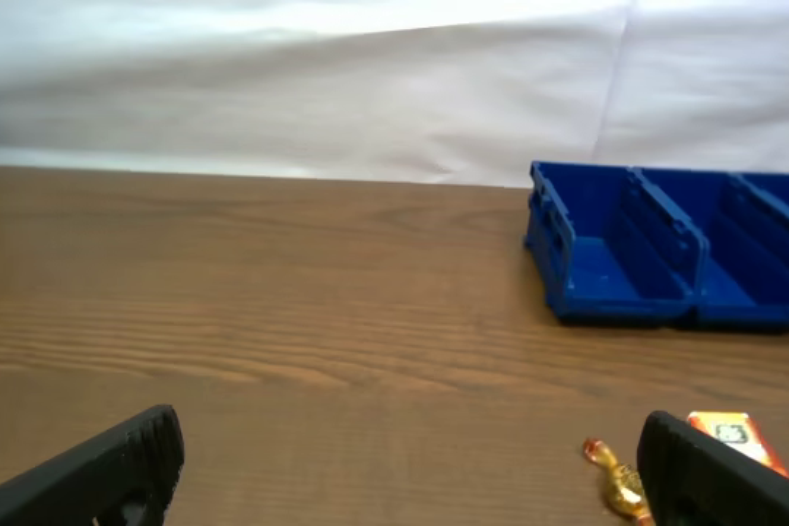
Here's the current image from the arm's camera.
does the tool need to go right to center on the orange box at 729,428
yes

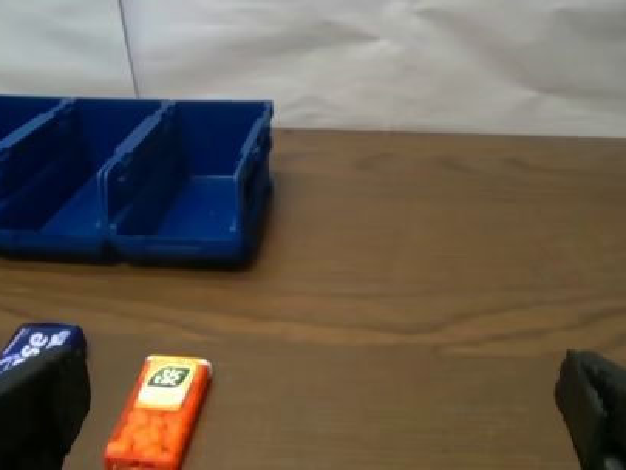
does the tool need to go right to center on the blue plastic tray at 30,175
no

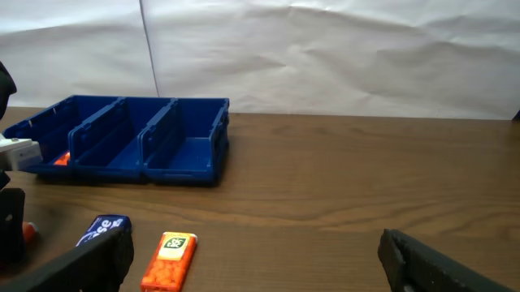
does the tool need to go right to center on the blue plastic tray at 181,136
no

